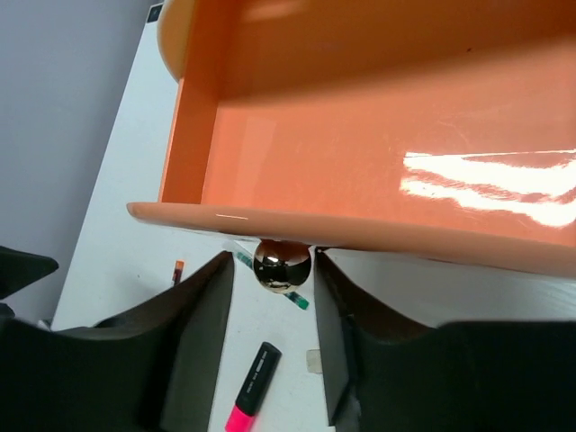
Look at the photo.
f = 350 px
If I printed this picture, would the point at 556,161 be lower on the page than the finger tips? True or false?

false

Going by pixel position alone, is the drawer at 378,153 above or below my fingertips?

above

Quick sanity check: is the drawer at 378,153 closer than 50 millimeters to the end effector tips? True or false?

false

